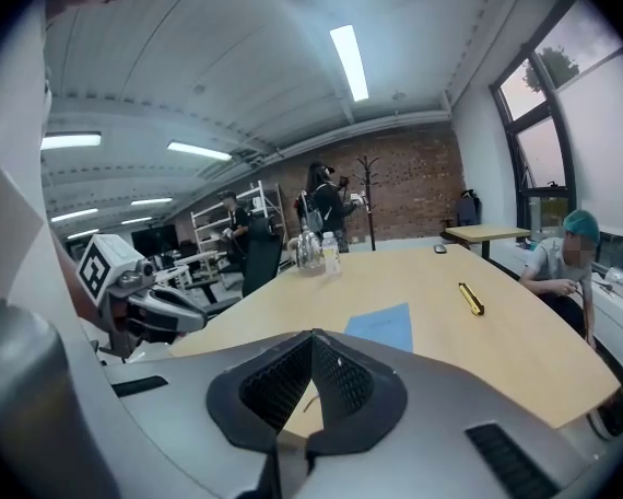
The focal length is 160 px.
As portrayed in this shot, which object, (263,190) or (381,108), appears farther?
(263,190)

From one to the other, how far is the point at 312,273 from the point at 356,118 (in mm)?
3332

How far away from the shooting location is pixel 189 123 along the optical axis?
1.773 meters

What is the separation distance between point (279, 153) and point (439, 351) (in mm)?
3942

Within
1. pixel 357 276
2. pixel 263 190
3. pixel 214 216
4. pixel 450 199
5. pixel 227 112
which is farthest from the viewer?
pixel 214 216

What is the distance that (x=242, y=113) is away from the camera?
2.090 meters

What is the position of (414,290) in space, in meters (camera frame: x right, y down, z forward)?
(0.321, 0.126, 0.457)

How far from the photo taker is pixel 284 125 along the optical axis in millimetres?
2682

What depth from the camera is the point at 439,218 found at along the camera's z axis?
8.598 ft

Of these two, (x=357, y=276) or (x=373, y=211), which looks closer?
(x=357, y=276)

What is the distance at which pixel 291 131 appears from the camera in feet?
9.726

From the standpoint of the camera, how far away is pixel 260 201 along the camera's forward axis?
3.431 metres

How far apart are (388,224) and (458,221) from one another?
1291 millimetres

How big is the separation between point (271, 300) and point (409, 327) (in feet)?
1.502

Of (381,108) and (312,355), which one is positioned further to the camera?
(381,108)

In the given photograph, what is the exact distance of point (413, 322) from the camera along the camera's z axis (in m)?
0.328

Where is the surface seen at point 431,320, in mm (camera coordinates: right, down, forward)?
(277, 162, 316)

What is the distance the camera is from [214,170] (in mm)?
3645

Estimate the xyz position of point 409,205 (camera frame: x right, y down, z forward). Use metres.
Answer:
(1.847, -0.843, 2.819)

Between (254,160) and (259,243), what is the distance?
10.871 ft

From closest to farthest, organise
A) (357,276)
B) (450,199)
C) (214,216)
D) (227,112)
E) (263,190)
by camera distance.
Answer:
(357,276) → (227,112) → (450,199) → (263,190) → (214,216)

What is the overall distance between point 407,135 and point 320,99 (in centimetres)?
173.7

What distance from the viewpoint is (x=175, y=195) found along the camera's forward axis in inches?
165.93
